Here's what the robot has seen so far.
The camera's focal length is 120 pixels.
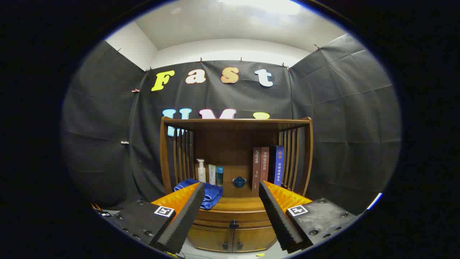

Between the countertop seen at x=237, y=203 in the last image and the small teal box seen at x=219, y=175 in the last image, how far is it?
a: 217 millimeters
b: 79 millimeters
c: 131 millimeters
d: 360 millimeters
a
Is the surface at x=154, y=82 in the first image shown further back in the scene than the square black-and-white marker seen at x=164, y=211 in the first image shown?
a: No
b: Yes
b
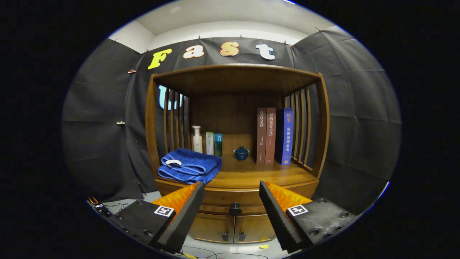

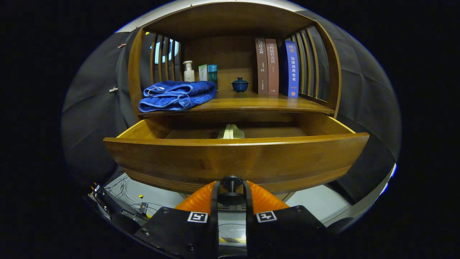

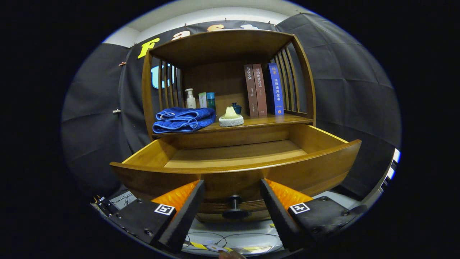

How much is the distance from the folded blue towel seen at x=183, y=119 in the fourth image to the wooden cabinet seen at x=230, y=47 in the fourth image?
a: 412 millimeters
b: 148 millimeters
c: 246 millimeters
a
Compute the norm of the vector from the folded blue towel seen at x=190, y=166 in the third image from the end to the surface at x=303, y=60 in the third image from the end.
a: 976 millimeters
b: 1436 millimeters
b
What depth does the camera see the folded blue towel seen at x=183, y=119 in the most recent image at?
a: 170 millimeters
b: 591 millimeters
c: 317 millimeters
c
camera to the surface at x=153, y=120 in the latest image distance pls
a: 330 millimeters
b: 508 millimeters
a
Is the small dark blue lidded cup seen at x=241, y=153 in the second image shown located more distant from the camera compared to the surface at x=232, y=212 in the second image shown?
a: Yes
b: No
a
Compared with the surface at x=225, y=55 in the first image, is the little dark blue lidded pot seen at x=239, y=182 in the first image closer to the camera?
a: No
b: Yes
b
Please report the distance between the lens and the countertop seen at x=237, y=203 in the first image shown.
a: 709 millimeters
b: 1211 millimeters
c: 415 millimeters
c
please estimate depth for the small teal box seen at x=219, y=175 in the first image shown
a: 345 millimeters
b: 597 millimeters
b
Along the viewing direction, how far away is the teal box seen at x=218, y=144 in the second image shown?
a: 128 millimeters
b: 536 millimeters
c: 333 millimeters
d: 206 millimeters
b
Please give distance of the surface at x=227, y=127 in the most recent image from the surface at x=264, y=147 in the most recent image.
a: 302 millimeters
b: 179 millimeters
b
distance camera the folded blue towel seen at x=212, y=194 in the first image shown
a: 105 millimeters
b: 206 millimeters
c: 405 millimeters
c
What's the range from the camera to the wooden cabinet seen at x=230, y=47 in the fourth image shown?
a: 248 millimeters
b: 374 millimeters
b
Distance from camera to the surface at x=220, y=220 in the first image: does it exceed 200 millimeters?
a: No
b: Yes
b
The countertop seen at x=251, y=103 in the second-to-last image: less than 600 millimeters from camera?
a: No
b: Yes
b
